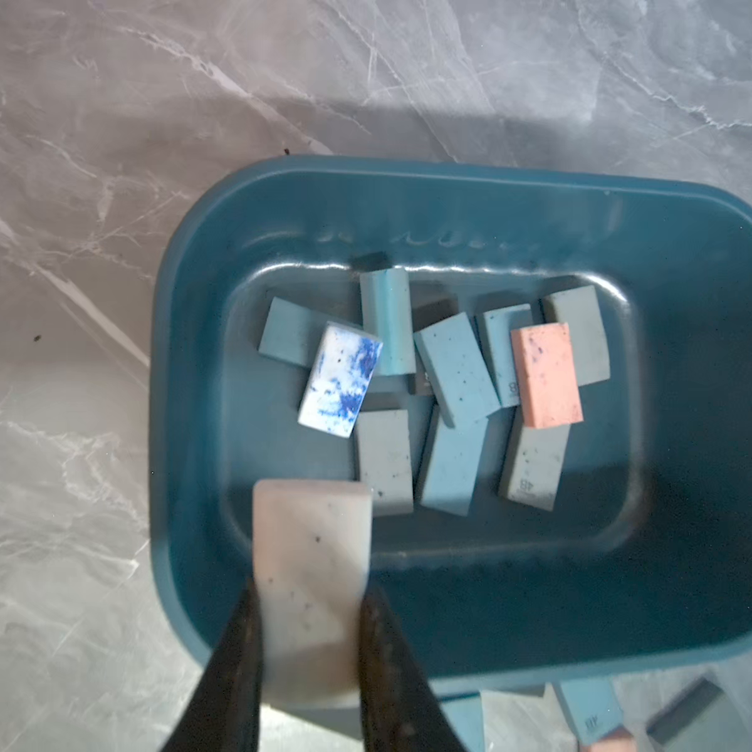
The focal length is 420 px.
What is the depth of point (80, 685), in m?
0.18
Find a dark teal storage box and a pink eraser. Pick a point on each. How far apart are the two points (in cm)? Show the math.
Dark teal storage box: pixel (663, 568), depth ≈ 19.0 cm
Pink eraser: pixel (542, 346), depth ≈ 19.2 cm
Offset across the image ≈ 10.9 cm
Depth offset = 19.2 - 19.0 = 0.2 cm
Straight-line distance = √(offset across the image² + depth offset²) = √(10.9² + 0.2²) = 10.9 cm
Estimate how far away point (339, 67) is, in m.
0.21
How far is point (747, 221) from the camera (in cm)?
16.1
